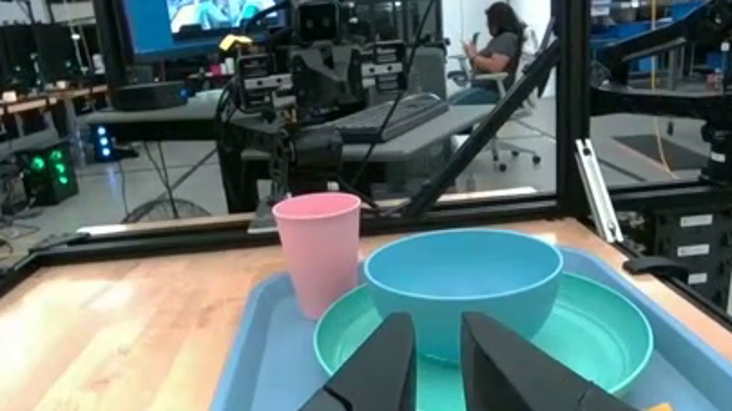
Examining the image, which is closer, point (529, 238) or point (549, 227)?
point (529, 238)

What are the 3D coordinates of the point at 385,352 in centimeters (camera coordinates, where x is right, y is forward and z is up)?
(0.3, 8.6, -2.2)

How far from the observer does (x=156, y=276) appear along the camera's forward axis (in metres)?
0.728

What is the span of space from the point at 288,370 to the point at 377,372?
1.386 ft

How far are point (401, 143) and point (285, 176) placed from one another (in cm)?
38.6

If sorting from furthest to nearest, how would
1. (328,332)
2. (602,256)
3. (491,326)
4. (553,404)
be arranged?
(602,256)
(328,332)
(491,326)
(553,404)

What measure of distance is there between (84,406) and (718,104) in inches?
33.02

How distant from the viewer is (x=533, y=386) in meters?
0.074

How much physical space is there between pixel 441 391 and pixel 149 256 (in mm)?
526

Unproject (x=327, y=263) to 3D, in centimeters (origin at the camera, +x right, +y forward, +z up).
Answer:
(-3.5, 53.2, -5.3)

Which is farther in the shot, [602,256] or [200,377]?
[602,256]

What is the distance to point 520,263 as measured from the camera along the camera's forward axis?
481 mm

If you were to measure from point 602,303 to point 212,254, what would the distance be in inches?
20.14

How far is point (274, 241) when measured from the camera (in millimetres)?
800

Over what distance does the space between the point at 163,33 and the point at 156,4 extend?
5.8 cm

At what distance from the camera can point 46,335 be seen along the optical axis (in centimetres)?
59.2

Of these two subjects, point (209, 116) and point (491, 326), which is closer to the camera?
point (491, 326)

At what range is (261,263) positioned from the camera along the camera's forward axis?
0.738 meters

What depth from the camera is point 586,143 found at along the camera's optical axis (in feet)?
2.538

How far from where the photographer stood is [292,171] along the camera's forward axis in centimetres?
77.1

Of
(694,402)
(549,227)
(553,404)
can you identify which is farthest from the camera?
(549,227)

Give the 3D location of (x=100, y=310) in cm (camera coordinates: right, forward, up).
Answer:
(-29.1, 64.2, -11.6)

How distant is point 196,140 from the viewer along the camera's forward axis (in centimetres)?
124.8
